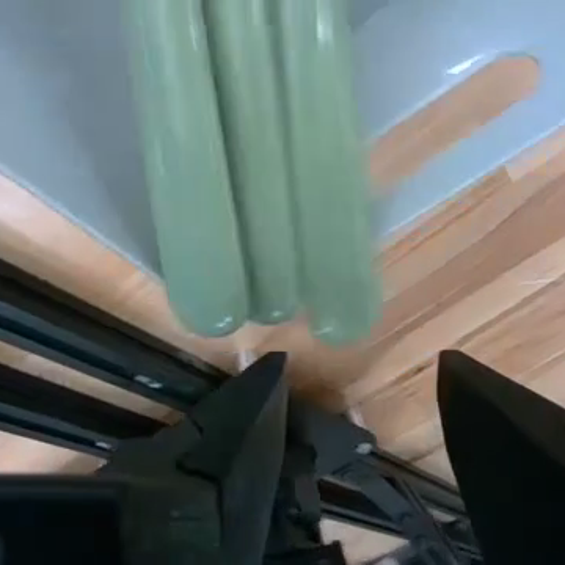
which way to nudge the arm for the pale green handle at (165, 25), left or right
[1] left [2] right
[1] left
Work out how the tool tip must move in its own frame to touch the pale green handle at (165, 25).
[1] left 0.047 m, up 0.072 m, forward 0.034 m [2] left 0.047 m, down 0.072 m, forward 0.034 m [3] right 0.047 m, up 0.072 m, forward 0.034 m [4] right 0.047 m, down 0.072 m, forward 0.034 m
[1] left 0.047 m, up 0.072 m, forward 0.034 m
